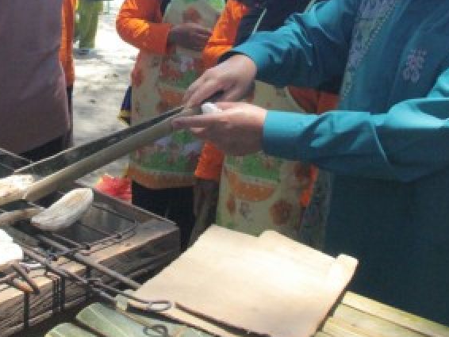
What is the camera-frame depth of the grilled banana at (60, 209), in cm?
206.8
